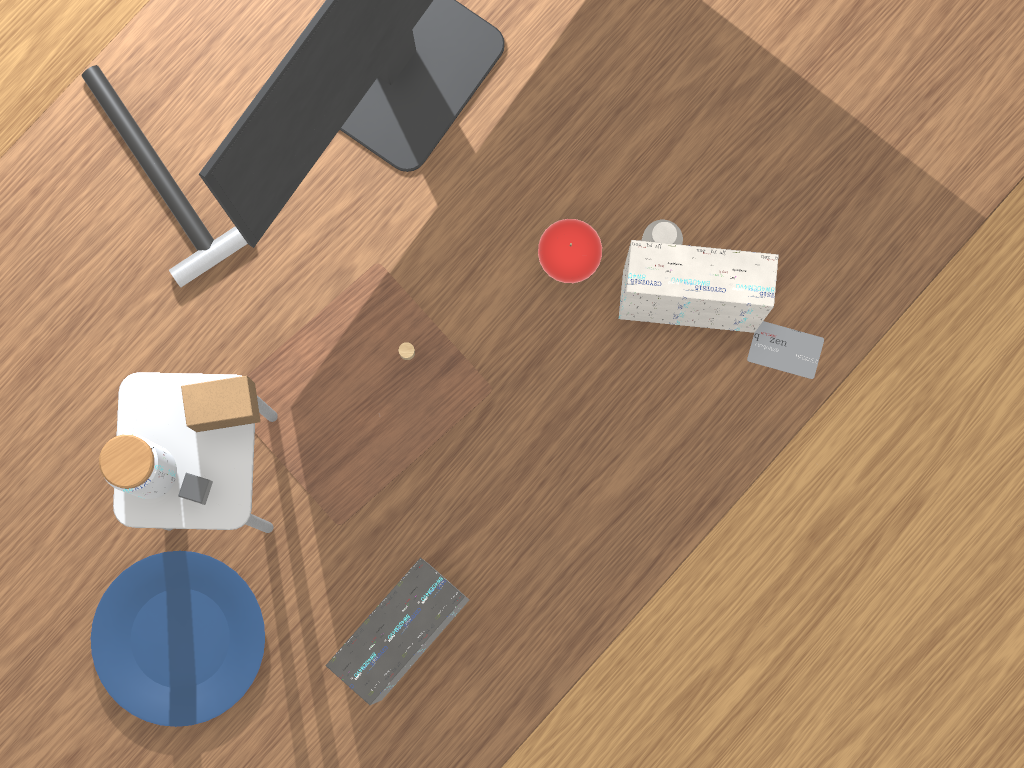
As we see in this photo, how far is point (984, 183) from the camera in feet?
8.61

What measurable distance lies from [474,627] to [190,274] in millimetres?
561

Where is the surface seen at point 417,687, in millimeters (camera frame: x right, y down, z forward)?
(-115, 371, 2555)

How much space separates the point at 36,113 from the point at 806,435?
142.5cm

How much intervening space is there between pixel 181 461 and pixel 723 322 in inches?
27.04

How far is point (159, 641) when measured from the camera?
8.398 ft

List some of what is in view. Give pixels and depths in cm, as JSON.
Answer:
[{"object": "card", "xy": [786, 349], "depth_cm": 260.1}, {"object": "box", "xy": [697, 286], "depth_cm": 240.0}]

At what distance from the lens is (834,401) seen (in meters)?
3.52

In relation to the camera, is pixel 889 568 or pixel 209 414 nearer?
pixel 209 414

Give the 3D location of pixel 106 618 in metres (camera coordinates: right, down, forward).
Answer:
(-0.495, 0.286, 2.551)

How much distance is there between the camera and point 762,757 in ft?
11.33

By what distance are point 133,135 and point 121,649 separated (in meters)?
0.64

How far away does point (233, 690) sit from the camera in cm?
253.9

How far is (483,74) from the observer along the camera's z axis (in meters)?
2.64

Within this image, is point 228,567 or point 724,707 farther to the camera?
point 724,707

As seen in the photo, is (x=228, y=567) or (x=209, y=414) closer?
(x=209, y=414)

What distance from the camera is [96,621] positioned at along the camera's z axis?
2547 mm

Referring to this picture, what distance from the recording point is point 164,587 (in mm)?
2566
